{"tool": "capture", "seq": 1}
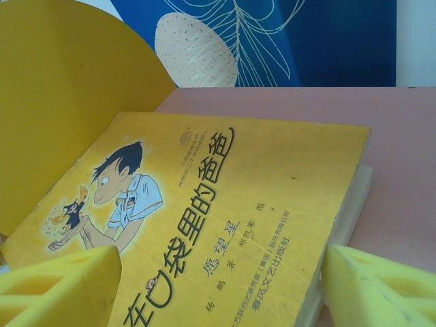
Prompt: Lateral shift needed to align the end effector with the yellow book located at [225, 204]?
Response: 0.002 metres right

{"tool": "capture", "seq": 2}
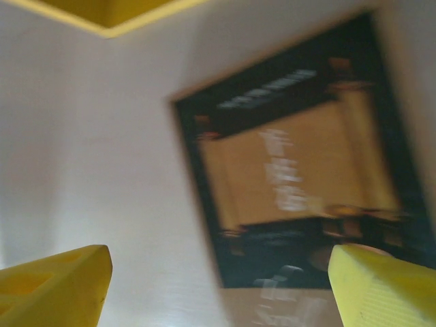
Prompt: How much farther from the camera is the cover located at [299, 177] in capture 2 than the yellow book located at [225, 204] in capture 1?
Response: 0.029 metres

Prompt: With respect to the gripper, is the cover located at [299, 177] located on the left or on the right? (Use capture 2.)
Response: Right

